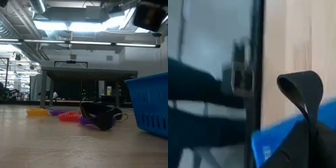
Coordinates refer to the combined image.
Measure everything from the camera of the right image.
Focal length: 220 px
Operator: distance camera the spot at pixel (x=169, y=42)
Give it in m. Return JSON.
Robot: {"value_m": 2.42}
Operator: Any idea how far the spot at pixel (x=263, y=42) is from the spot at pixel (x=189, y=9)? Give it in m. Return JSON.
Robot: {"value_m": 2.05}
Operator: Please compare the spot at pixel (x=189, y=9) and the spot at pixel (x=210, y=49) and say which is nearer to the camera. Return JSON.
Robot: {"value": "spot at pixel (x=210, y=49)"}
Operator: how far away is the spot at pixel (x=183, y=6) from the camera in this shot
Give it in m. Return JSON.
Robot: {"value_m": 2.35}
